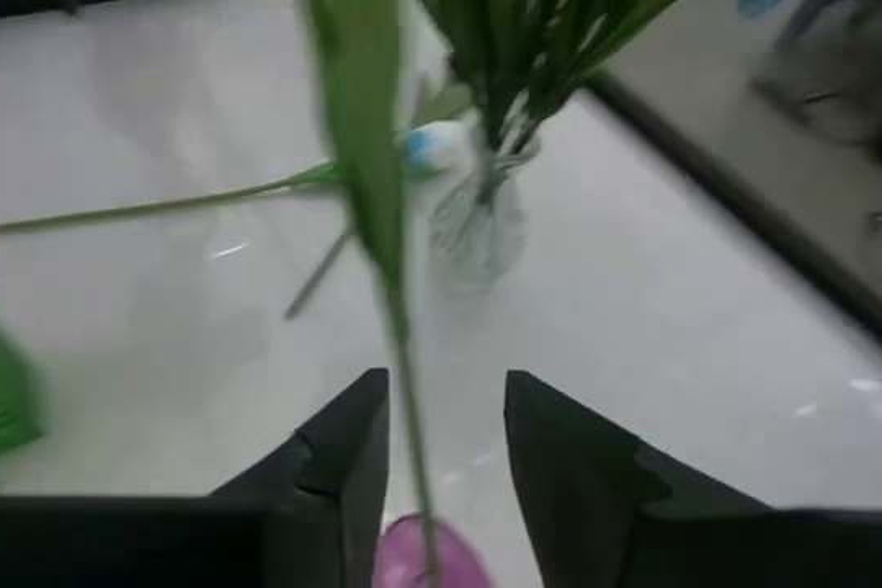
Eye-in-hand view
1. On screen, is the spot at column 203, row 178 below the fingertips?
nope
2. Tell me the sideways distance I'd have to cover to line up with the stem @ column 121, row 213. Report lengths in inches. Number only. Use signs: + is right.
-8
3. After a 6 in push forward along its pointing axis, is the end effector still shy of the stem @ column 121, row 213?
yep
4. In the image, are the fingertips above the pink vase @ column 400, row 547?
yep
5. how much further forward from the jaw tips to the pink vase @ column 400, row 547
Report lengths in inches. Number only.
2
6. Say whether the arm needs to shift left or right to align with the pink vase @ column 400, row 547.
left
